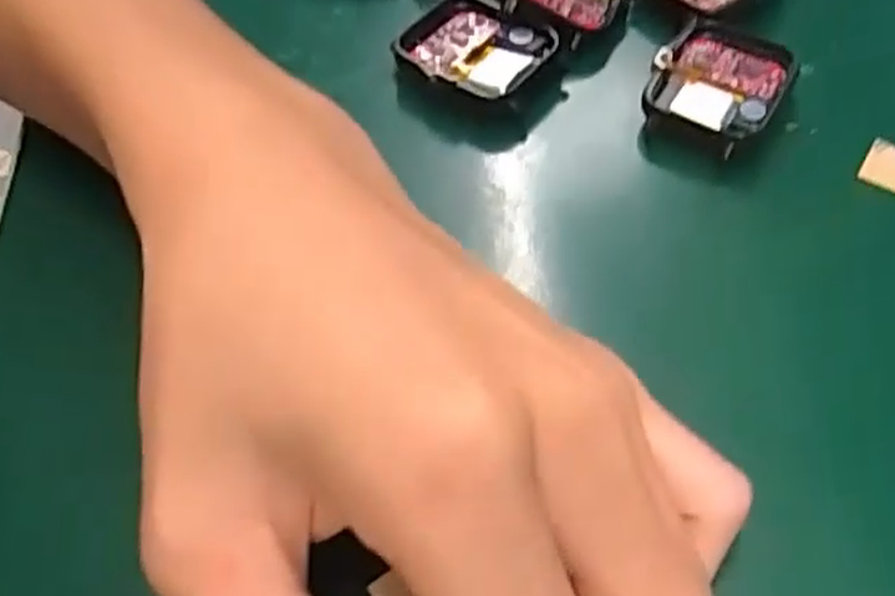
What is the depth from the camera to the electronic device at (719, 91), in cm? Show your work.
Edge pixels: (652, 60), (784, 101)
Real size parallel to the image plane ≈ 4.0 cm
Apparent size = √((784 − 652)² + (101 − 60)²) = 138 px
Focal length ≈ 870 px
Distance = focal length × real size ÷ apparent size = 870 × 4.0 ÷ 138 = 25.2 cm
